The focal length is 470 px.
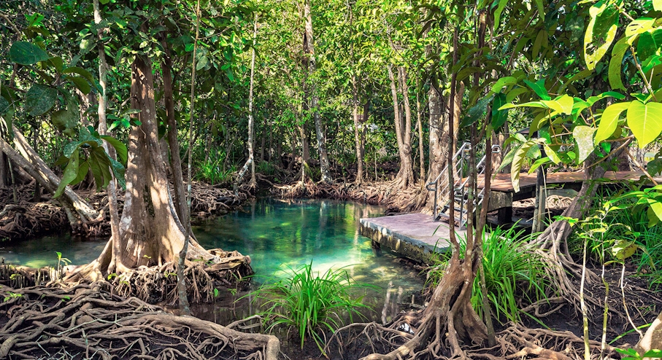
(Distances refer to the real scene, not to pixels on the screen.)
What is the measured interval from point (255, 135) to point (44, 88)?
621 inches

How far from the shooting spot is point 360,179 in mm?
15570

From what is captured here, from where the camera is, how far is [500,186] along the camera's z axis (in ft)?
22.8

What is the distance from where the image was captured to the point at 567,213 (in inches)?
211

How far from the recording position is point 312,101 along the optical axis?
1453 cm

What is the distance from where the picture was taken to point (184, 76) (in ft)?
41.6

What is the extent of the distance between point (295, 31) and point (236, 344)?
12.6 metres

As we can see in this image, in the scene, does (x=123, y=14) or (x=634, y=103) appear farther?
(x=123, y=14)

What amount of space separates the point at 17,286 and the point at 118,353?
2.20 metres

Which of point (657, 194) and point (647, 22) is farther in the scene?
point (657, 194)

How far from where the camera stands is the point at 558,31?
355cm

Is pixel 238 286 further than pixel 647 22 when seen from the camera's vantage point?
Yes

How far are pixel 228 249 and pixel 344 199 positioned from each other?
697 centimetres

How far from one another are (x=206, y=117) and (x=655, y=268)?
13.2m

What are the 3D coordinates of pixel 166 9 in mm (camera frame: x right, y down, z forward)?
(-1635, -1690, 4684)

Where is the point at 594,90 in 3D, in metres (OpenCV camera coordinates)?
(2.75, -0.93, 4.94)

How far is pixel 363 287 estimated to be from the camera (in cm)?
605

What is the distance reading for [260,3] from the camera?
10.5 meters

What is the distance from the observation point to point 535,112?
80.6 inches

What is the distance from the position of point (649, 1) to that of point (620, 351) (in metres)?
1.92

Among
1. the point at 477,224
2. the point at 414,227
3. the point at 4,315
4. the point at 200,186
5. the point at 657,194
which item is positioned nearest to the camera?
the point at 657,194

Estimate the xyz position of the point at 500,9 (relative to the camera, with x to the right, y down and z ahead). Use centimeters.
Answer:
(59, -59, 164)

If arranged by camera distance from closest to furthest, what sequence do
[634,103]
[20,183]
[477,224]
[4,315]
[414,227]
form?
[634,103] → [477,224] → [4,315] → [414,227] → [20,183]
